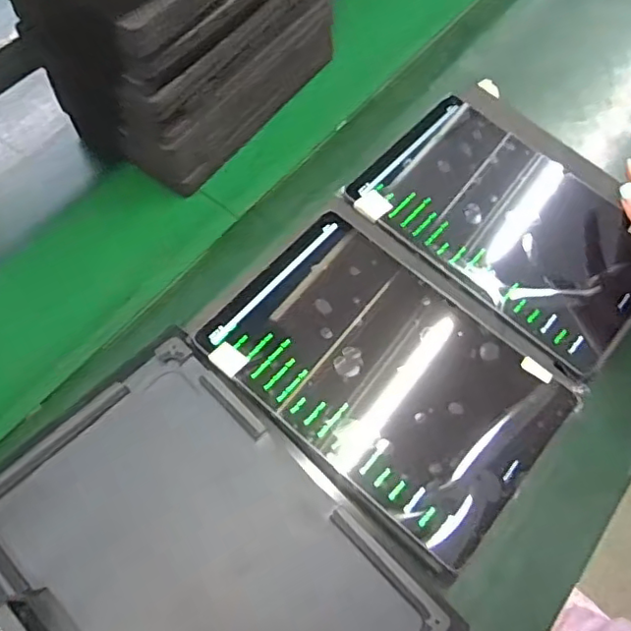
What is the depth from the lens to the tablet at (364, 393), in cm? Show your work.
Opposite edges: (267, 268), (515, 492)
Physical span parallel to the image plane ≈ 25.6 cm
Span in pixels = √((515 − 267)² + (492 − 268)²) = 334 px
Focal length ≈ 600 px
Depth = focal length × physical span / span in pixels = 600 × 25.6 / 334 = 46.0 cm
